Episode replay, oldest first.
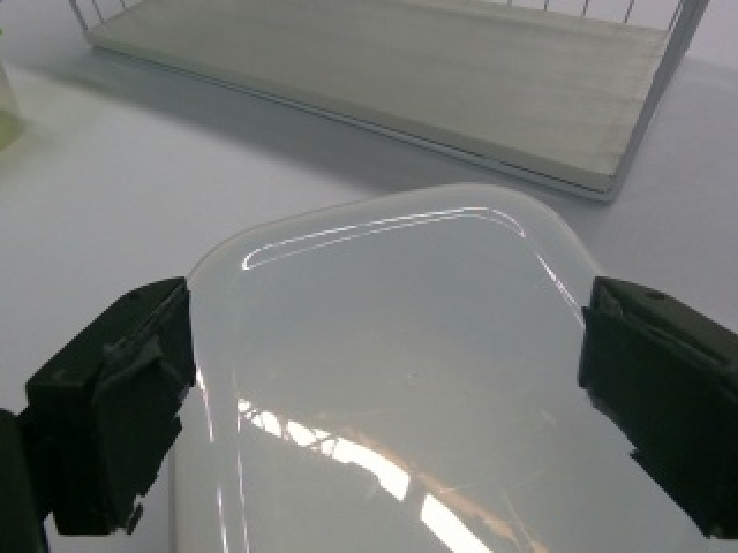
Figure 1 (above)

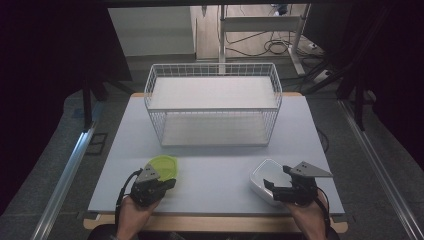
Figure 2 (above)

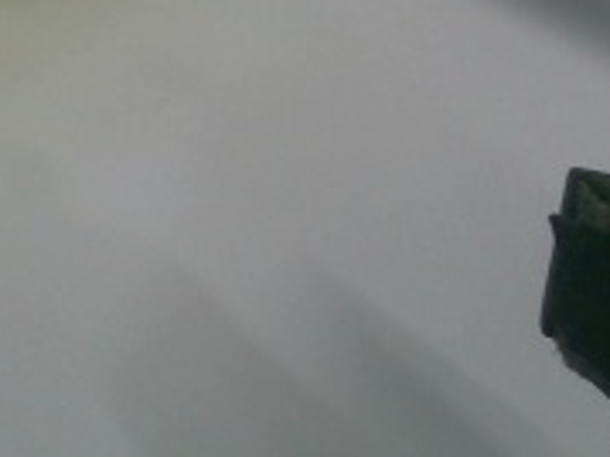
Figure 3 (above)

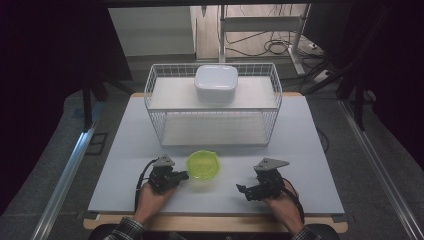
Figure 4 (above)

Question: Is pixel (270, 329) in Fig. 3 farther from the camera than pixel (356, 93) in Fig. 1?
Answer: no

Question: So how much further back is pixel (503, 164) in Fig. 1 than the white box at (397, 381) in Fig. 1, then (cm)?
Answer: about 6.6 cm

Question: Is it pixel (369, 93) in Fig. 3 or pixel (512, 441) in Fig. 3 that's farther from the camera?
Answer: pixel (369, 93) in Fig. 3

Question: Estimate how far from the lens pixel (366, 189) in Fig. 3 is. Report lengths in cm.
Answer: about 15.3 cm

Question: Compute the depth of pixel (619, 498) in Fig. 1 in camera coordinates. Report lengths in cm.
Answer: about 16.2 cm

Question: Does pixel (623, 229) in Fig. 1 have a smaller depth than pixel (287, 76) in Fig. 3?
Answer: no

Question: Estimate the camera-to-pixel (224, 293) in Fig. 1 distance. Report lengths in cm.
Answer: about 21.7 cm

